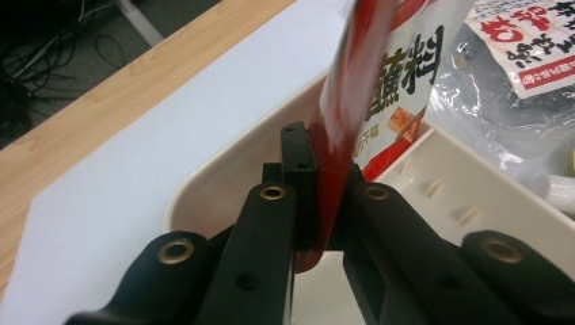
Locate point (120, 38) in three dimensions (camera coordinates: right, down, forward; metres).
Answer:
(-0.764, -0.568, 1.331)

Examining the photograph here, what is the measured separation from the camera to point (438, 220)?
188mm

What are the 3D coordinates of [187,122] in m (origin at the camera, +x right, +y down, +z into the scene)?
(-0.085, -0.034, 0.251)

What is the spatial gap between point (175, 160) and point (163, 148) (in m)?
0.017

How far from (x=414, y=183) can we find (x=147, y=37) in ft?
4.712

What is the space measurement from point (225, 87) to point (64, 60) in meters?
1.474

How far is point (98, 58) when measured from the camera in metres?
1.288

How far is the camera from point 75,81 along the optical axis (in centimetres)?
124.2

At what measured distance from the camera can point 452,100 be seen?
22.6 centimetres

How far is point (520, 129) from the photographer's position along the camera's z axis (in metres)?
0.190

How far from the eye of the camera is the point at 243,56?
0.908 feet

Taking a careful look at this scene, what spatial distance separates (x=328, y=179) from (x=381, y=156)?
0.218ft

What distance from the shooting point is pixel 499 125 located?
0.189 meters

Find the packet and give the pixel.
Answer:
(379, 81)

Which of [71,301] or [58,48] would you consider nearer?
[71,301]

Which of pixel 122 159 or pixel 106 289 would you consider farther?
pixel 122 159

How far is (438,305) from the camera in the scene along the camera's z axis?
0.047 metres

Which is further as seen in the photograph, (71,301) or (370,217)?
(71,301)
